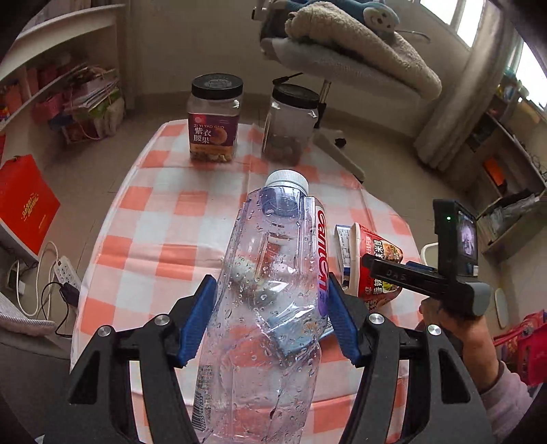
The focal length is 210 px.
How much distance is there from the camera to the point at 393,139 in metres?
1.282

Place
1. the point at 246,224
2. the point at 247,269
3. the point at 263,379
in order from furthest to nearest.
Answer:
the point at 246,224
the point at 247,269
the point at 263,379

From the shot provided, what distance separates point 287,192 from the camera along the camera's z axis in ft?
0.444

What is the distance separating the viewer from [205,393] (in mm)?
68

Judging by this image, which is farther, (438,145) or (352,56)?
(438,145)

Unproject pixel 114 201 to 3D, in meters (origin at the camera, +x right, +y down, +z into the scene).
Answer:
(-0.294, -0.047, 0.318)

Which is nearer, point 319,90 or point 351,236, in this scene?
point 351,236

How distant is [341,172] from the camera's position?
46.5 centimetres

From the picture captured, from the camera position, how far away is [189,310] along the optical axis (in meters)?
0.080

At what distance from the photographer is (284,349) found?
0.079 m

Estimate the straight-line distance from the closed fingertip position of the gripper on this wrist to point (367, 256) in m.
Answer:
0.175

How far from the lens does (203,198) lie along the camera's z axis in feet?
1.167

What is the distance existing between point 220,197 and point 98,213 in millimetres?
574

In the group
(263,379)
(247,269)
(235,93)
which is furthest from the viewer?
(235,93)

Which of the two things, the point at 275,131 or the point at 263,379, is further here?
the point at 275,131

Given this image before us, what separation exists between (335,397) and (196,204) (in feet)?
1.228

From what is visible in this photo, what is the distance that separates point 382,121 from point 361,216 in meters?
1.227

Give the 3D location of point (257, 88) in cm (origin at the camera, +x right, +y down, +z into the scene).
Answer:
(-6.8, -80.3, 104.2)

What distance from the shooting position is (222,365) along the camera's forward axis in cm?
7.4

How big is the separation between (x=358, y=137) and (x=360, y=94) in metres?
0.296

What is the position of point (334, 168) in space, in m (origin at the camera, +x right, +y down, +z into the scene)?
(0.154, -0.136, 0.470)

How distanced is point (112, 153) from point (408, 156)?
5.920 feet

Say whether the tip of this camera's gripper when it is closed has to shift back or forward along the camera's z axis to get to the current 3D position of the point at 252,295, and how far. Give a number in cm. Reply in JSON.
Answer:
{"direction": "back", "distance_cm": 3.6}

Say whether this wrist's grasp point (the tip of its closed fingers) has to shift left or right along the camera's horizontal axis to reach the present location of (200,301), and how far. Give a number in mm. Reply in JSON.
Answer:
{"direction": "left", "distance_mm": 31}

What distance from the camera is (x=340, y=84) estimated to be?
1.305ft

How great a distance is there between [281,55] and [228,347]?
560 millimetres

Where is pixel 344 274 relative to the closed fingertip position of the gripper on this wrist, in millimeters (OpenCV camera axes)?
(115, 38, 170)
